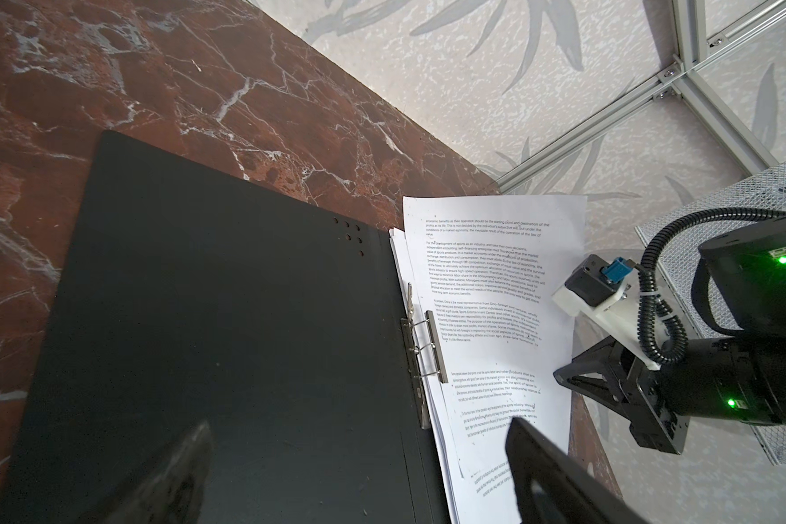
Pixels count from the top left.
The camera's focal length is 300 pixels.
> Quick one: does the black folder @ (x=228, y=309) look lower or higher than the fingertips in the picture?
higher
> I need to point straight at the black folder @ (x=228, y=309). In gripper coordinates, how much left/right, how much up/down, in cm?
8.7 left, 3.0 down
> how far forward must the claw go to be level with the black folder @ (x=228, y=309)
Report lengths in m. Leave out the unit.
0.110
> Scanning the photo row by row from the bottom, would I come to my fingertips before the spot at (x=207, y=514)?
no
